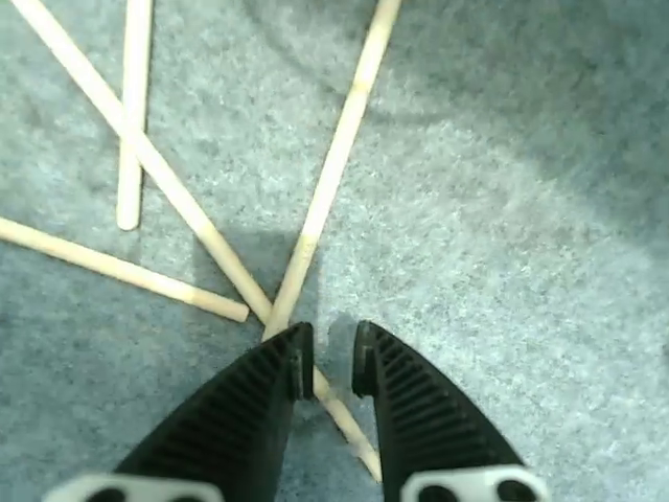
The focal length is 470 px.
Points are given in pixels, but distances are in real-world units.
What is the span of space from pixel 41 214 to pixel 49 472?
0.093 m

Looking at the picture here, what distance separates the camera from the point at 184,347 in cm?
15.3

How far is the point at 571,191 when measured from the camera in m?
0.149

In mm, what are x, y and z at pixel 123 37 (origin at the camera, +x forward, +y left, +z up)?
(124, 58, 56)

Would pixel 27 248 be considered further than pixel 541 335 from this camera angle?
No

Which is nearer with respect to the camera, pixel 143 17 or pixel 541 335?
pixel 143 17

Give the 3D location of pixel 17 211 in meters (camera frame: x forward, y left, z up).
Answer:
(0.135, 0.094, 0.012)

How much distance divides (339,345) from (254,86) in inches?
3.35

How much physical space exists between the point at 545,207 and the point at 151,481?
0.426 ft

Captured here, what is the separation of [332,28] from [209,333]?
98 millimetres

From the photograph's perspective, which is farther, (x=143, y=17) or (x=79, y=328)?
(x=79, y=328)

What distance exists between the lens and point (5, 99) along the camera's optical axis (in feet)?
0.413

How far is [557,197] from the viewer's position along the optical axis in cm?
14.9

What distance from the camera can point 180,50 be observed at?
0.414 feet

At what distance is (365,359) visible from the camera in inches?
4.72

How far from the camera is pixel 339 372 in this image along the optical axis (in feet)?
0.529

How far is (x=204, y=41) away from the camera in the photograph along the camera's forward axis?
12.6 cm

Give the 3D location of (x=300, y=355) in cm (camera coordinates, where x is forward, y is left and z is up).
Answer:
(11.5, 1.1, -2.5)

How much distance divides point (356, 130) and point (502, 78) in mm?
44

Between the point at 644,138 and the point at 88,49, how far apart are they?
0.162 meters

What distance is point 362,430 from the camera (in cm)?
16.9
